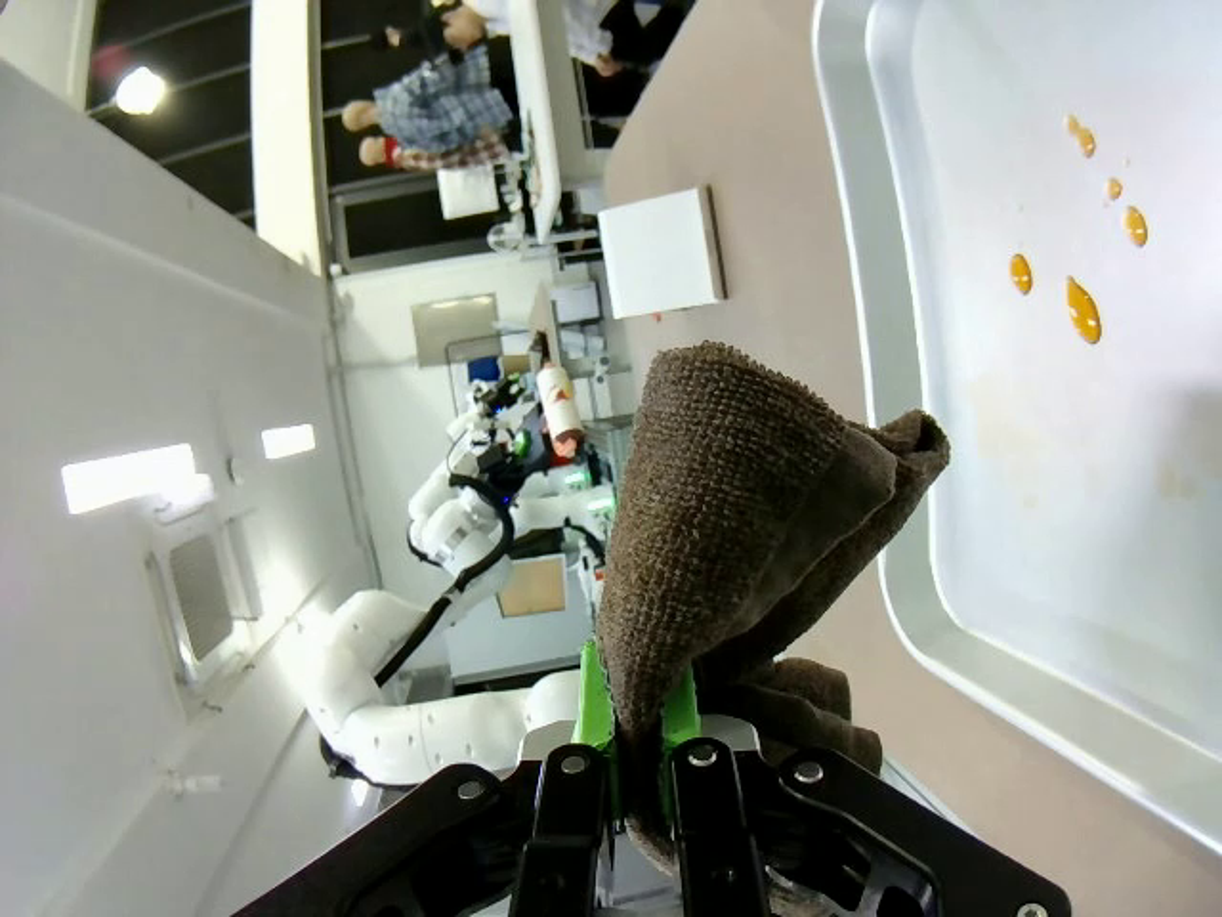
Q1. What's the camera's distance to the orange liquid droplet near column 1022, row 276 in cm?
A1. ~24.5cm.

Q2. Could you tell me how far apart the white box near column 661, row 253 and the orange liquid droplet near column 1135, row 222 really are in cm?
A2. ~48.1cm.

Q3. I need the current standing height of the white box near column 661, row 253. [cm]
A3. ~8.4cm.

